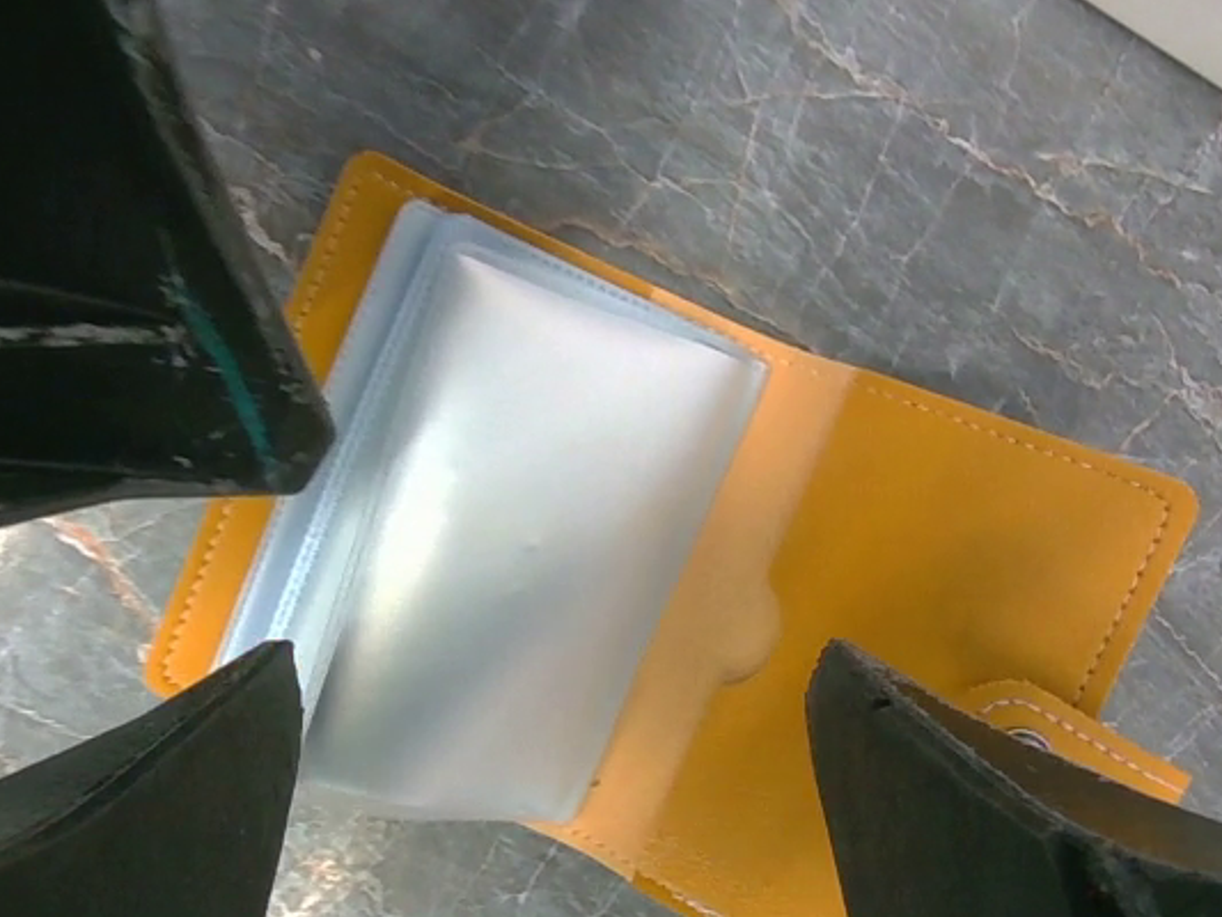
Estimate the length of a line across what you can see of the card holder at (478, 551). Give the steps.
Actual size ≈ 10.3 cm
Opposite edges: (361, 805), (589, 279)
Apparent size = √((589 - 361)² + (805 - 279)²) = 573 px
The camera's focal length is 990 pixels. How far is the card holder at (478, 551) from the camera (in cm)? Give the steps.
Depth = focal length × actual size / apparent size = 990 × 10.3 / 573 = 17.8 cm
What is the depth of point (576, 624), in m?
0.179
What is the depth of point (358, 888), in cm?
19.3
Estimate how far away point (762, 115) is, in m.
0.183
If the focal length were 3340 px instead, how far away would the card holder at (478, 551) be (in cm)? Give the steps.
Depth = focal length × actual size / apparent size = 3340 × 10.3 / 573 = 60.0 cm
